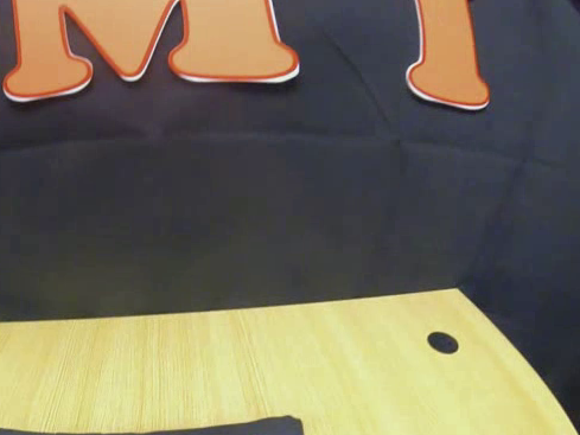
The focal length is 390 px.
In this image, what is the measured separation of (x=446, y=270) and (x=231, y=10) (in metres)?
0.572

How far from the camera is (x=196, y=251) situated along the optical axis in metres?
0.506

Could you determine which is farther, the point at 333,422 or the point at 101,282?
the point at 101,282

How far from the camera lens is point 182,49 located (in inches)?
15.35

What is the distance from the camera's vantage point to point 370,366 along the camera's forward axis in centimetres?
46.1

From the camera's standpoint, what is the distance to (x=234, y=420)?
342 millimetres

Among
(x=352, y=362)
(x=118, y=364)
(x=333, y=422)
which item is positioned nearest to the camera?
(x=333, y=422)

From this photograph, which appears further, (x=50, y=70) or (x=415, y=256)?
(x=415, y=256)

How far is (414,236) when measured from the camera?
59.9 centimetres

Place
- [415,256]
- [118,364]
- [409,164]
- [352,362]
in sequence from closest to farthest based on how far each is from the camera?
1. [118,364]
2. [352,362]
3. [409,164]
4. [415,256]

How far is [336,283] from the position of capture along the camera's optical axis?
0.597m

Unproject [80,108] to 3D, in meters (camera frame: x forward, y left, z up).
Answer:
(0.389, 0.230, 0.159)

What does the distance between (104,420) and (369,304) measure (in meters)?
0.456

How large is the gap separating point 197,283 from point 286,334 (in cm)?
15.3

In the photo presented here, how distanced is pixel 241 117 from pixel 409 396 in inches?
16.73

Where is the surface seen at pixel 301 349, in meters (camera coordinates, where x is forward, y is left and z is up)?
(0.483, -0.024, -0.193)

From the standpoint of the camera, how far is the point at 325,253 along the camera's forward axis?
562 millimetres

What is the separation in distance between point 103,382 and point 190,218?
262 mm

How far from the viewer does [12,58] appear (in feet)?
1.110

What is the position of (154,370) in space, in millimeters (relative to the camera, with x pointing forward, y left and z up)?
(407, 157, -212)

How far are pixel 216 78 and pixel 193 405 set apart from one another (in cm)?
41.9

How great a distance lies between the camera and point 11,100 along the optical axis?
1.177 ft

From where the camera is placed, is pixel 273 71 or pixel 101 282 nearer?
pixel 273 71
